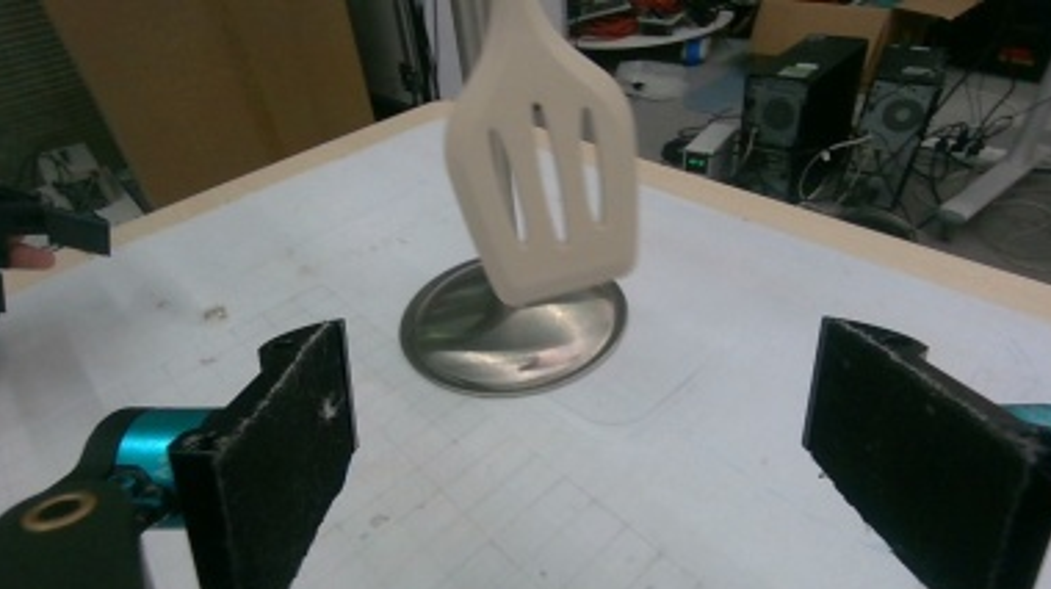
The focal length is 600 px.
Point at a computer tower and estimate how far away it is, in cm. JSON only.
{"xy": [911, 76], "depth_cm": 146.4}
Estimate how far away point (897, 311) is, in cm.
35.8
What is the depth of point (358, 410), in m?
0.345
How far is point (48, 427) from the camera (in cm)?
36.2
